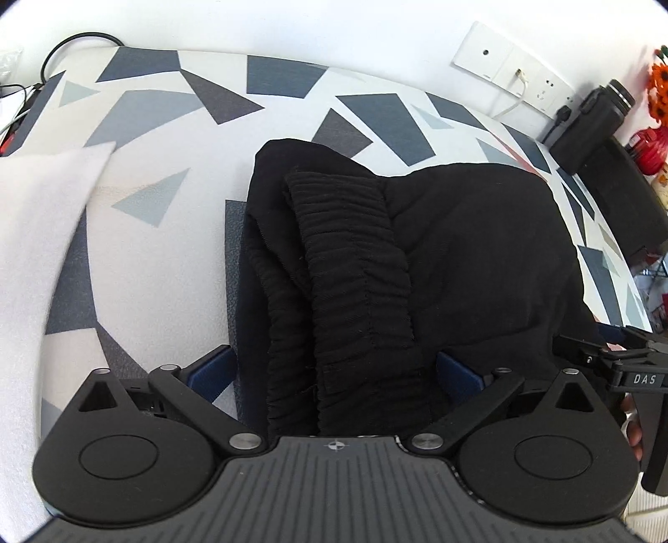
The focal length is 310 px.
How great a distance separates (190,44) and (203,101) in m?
0.15

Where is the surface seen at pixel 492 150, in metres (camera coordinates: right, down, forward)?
(0.228, -0.182, 0.382)

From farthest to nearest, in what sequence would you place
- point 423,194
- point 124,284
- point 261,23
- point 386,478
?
point 261,23 → point 423,194 → point 124,284 → point 386,478

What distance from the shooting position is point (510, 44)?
332mm

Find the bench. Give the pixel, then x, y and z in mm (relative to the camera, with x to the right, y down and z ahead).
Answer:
(166, 125), at (-146, -132, 219)

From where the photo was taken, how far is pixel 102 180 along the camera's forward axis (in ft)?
0.57

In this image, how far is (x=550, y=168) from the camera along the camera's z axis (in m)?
0.46

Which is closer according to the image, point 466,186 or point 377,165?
point 466,186

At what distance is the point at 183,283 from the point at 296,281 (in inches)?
2.83

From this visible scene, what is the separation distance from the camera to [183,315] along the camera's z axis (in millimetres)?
155

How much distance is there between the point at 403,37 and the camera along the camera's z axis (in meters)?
0.33

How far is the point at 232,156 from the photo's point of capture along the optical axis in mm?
221

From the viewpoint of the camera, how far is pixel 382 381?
0.13 meters

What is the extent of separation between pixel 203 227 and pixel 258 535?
0.18 meters

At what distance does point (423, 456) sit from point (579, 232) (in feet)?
1.61

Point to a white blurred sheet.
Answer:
(45, 217)

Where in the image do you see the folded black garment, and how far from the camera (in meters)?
(417,259), 0.165 meters

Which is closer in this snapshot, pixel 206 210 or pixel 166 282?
pixel 166 282

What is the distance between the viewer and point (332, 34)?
321mm

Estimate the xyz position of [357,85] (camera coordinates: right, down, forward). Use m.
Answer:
(0.029, -0.246, 0.346)
